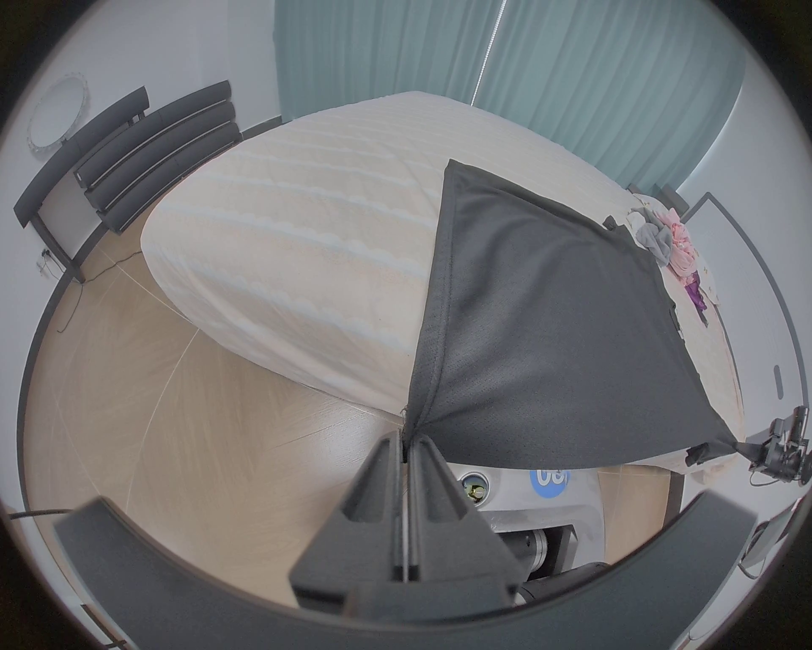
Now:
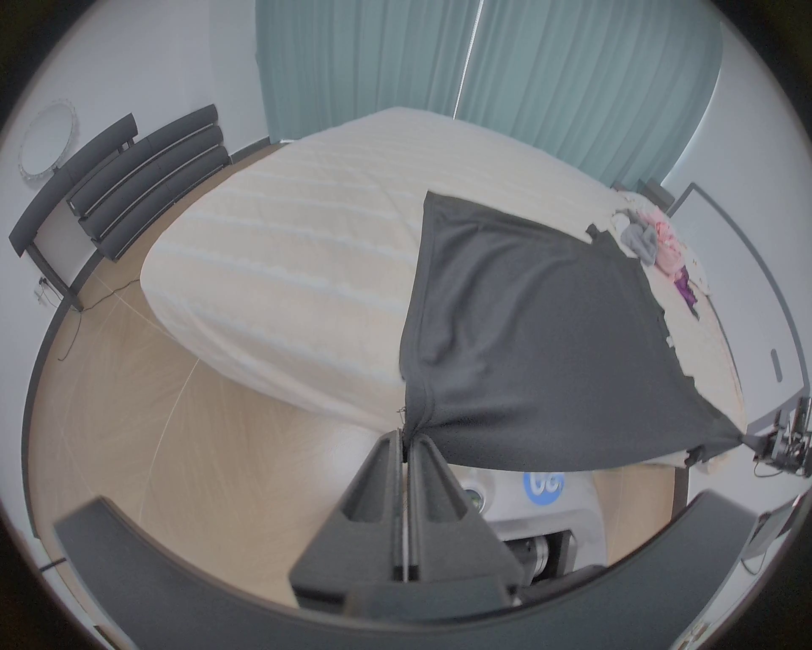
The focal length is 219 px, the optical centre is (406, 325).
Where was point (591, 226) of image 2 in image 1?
[609, 218]
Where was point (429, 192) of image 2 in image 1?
[451, 160]
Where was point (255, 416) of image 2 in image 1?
[252, 391]
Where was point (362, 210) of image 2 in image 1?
[377, 176]
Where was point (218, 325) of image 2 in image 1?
[217, 284]
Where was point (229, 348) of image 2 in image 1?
[227, 310]
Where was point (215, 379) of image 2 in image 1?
[213, 352]
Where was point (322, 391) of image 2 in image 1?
[324, 361]
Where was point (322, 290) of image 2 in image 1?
[331, 247]
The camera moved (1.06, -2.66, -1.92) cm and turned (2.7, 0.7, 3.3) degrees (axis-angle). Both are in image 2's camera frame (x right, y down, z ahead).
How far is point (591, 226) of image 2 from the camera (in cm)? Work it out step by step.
Same point in image 1: (609, 218)
Lens distortion: too large to triangulate
Depth ≈ 41.5 cm
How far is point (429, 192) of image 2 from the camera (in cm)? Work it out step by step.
Same point in image 1: (451, 160)
Lens distortion: too large to triangulate
Depth ≈ 36.6 cm
